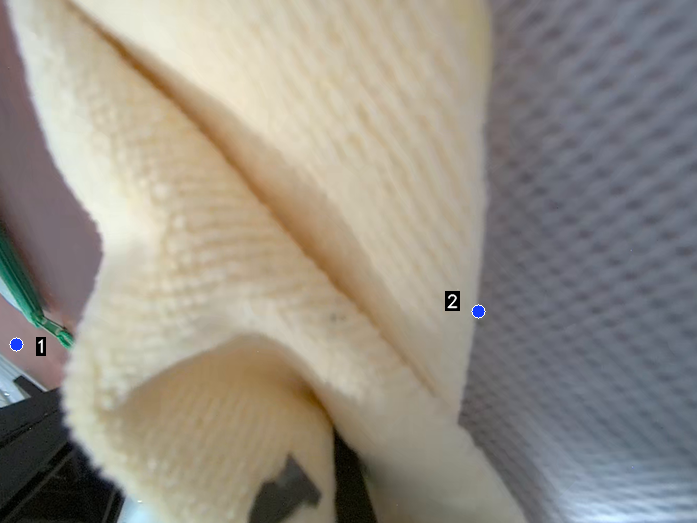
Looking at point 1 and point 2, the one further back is point 1.
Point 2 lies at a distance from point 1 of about 43 cm.
